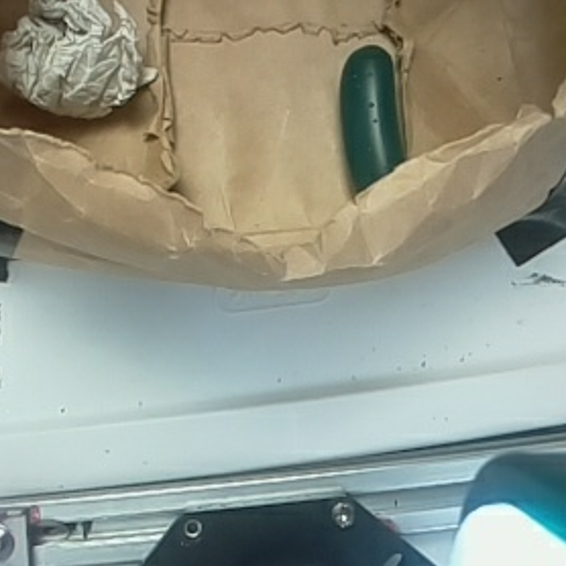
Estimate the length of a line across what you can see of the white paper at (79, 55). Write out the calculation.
Actual size: about 5.3 cm
Edge pixels: (21, 18), (136, 91)
Apparent size = sqrt((136 - 21)^2 + (91 - 18)^2) = 136 px
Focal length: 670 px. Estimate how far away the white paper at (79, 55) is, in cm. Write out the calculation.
Depth = focal length * actual size / apparent size = 670 * 5.3 / 136 = 26.1 cm
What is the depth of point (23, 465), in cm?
28.5
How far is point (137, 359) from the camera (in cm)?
28.7
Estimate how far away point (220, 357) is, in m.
0.286
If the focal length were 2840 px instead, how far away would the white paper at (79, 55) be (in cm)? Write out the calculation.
Depth = focal length * actual size / apparent size = 2840 * 5.3 / 136 = 110.7 cm
